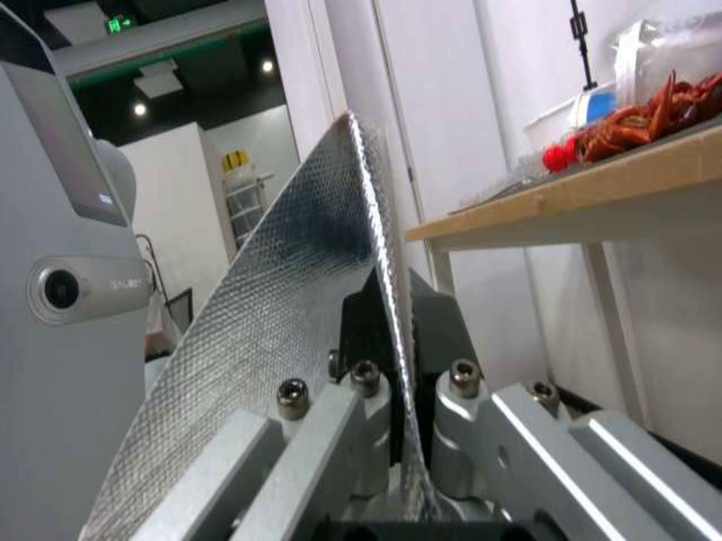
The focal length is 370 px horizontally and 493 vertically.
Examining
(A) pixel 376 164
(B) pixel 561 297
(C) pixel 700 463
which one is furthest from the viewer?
(B) pixel 561 297

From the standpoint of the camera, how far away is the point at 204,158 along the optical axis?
307.0cm

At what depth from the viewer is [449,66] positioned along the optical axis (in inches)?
54.52

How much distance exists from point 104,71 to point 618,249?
430.1cm

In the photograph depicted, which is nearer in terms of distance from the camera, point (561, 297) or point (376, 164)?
point (376, 164)

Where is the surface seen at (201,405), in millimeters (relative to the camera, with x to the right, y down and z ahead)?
(-64, 38, 140)

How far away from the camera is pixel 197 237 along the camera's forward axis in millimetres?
3083

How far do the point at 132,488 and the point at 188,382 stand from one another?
0.032 m

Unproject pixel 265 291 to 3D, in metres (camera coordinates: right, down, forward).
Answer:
(-0.041, 0.005, 0.148)

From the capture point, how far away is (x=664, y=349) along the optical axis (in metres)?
1.002

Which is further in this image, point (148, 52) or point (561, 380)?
point (148, 52)

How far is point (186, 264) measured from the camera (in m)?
3.078

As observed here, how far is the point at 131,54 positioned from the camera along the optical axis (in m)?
3.455

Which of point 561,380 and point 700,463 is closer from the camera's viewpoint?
point 700,463

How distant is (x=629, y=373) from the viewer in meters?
1.059

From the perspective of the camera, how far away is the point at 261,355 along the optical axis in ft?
0.495

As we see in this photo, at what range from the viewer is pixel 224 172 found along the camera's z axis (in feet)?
12.071

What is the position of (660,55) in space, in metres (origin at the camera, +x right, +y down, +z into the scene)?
(0.295, -0.166, 0.363)

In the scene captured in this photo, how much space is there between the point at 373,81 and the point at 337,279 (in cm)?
133.4

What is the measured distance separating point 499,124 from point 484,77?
14.8 cm

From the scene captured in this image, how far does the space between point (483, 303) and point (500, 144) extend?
47.9 cm

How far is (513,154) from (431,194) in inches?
13.66

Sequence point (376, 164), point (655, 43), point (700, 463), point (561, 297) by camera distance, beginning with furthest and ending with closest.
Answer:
point (561, 297) > point (700, 463) > point (655, 43) > point (376, 164)
